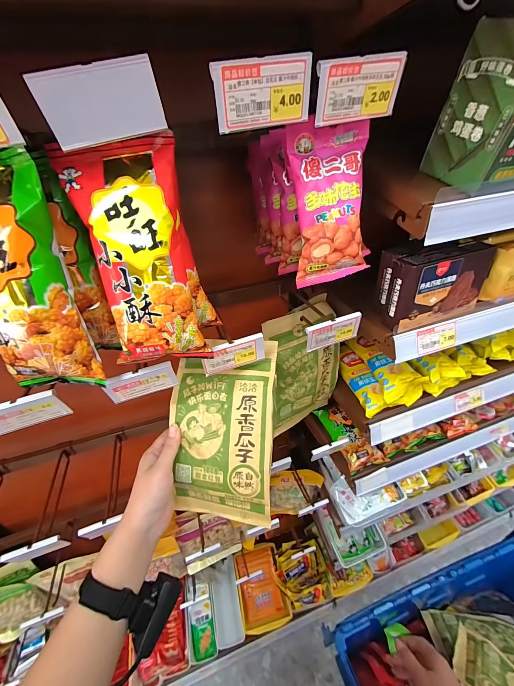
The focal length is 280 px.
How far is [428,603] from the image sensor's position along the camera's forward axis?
0.73 metres

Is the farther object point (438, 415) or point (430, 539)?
point (430, 539)

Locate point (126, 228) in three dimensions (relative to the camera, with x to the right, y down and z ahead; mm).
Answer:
(-113, -99, 244)

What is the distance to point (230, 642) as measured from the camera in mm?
983

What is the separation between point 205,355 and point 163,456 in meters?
0.17

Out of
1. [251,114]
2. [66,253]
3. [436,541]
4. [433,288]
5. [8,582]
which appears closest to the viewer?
[251,114]

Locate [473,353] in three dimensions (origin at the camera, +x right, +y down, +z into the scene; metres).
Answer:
(0.428, 0.022, 0.557)

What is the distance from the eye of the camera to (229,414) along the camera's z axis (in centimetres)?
38.3

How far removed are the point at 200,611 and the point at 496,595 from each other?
930mm

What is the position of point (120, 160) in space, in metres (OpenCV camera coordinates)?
(-0.121, -0.161, 0.249)

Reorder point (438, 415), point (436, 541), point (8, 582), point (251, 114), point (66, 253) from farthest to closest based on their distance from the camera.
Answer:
point (436, 541)
point (8, 582)
point (438, 415)
point (66, 253)
point (251, 114)

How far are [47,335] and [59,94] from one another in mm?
181

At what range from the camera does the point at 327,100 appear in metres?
0.25

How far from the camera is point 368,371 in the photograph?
567mm

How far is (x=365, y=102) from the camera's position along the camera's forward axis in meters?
0.26

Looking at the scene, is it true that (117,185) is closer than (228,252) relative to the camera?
Yes

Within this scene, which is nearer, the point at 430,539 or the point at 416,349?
the point at 416,349

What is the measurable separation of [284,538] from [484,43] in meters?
1.39

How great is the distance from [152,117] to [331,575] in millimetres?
1363

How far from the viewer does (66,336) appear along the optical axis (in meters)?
0.26

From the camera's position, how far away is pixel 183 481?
394 millimetres

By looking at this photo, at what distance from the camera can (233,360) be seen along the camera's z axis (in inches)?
14.64

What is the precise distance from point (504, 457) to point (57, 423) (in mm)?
1300
